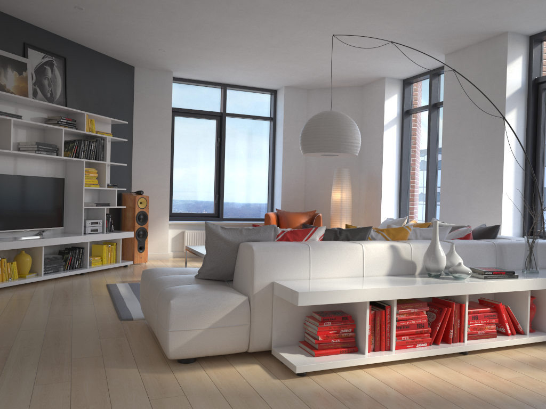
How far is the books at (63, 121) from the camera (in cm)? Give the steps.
Edges: (47, 118), (76, 122)
Real span: about 35.9 cm
Apparent span = sqrt((76 - 47)^2 + (122 - 118)^2) = 29 px
Focal length: about 470 px
Depth = focal length * real span / apparent span = 470 * 35.9 / 29 = 581.8 cm
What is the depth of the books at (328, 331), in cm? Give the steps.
Edges: (303, 327), (355, 328)
Real span: about 32.6 cm
Apparent span = sqrt((355 - 303)^2 + (328 - 327)^2) = 52 px
Depth = focal length * real span / apparent span = 470 * 32.6 / 52 = 294.7 cm
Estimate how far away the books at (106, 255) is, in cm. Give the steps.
Edges: (107, 244), (107, 263)
Real span: about 26.5 cm
Apparent span = 263 - 244 = 19 px
Depth = focal length * real span / apparent span = 470 * 26.5 / 19 = 655.5 cm
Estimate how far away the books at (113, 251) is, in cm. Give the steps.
Edges: (109, 242), (109, 263)
Real span: about 28.9 cm
Apparent span = 263 - 242 = 21 px
Depth = focal length * real span / apparent span = 470 * 28.9 / 21 = 646.8 cm
